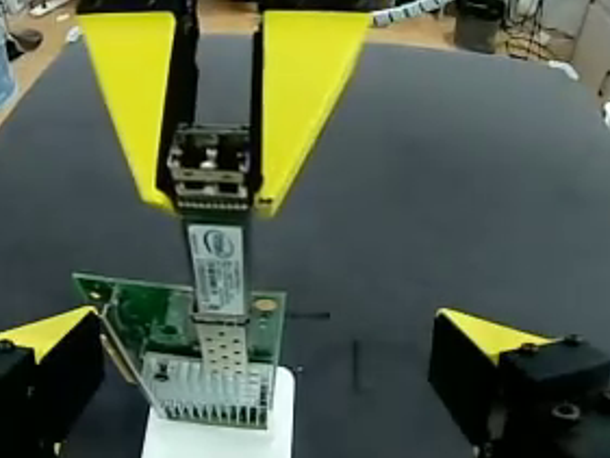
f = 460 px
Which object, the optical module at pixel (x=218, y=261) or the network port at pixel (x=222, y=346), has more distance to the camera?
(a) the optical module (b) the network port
(b)
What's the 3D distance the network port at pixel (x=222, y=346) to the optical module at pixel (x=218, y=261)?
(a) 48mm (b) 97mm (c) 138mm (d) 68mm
(a)
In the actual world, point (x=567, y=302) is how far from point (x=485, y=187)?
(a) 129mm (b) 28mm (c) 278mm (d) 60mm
(a)
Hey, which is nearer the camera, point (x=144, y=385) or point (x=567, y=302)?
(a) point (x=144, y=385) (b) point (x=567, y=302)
(a)
